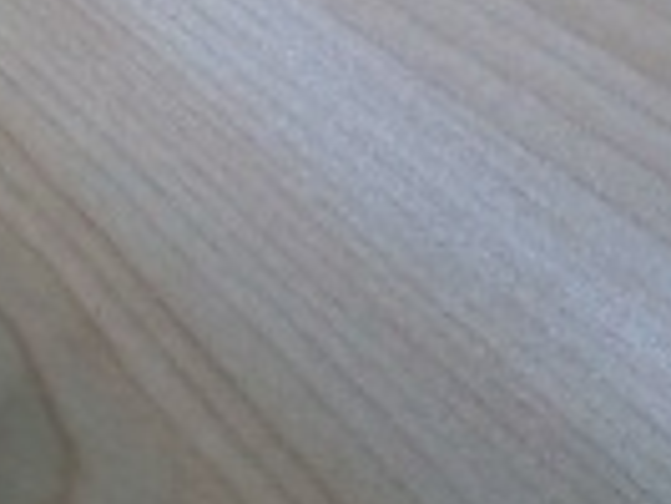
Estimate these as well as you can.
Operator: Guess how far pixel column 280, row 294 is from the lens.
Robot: Close to 10.6 cm.
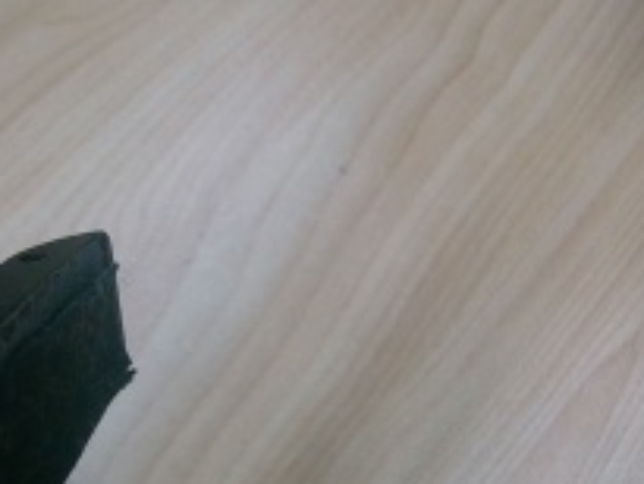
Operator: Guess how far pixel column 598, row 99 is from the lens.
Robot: Close to 26.6 cm.
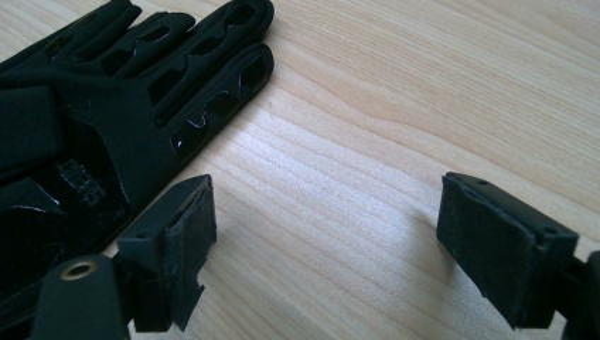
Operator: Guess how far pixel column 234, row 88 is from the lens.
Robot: Close to 12.9 cm.
